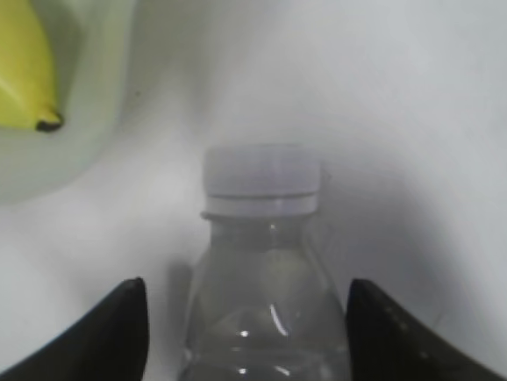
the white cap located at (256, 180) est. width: 2.4 centimeters
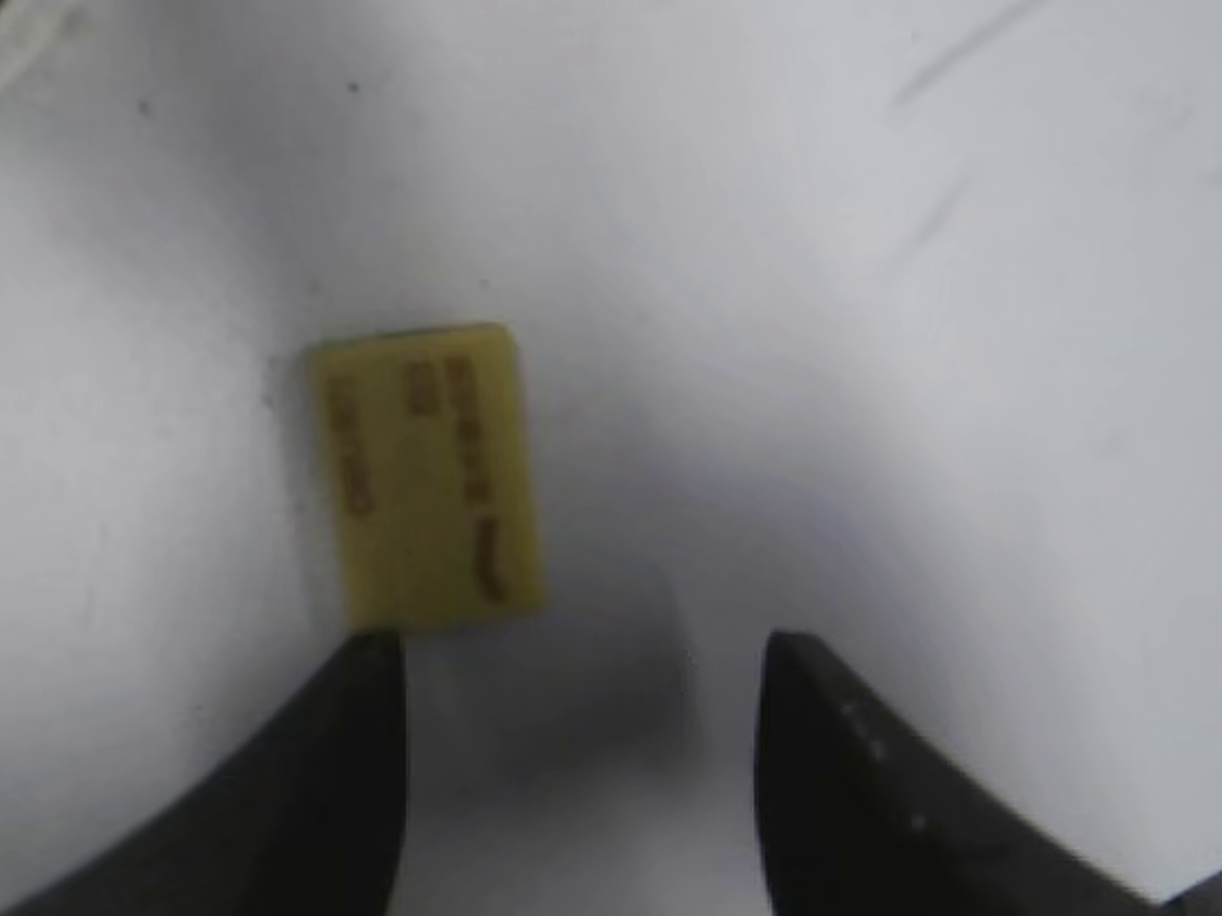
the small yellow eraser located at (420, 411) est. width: 2.1 centimeters
